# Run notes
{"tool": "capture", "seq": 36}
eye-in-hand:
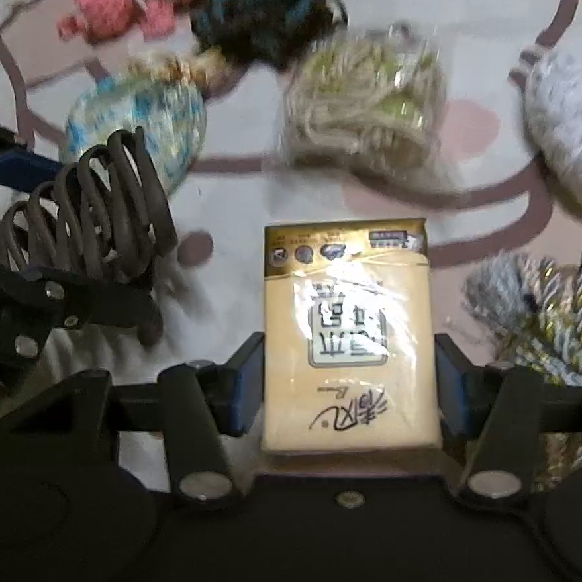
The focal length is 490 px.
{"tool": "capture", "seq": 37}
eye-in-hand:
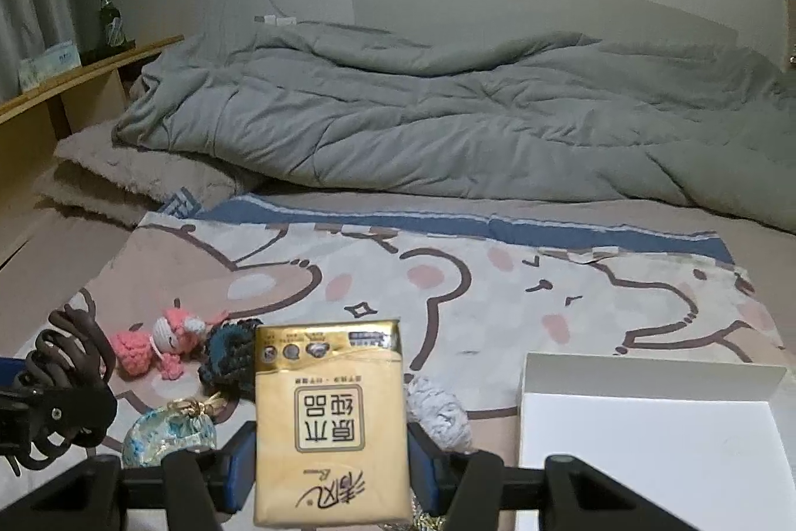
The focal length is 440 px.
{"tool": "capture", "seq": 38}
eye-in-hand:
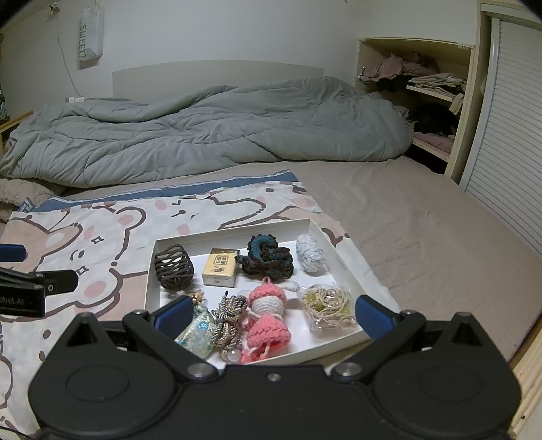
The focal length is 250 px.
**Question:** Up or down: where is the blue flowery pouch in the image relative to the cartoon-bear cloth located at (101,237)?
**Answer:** down

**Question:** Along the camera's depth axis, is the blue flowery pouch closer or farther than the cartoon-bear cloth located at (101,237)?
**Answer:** closer

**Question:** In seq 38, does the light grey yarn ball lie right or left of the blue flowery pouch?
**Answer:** right

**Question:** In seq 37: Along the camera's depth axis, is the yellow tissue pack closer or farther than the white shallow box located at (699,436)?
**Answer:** closer

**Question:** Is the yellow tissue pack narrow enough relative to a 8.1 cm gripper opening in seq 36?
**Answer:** Yes.

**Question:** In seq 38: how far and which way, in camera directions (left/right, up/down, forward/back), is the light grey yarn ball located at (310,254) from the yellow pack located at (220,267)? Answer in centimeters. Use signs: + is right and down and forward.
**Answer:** [+15.1, -2.1, +2.1]

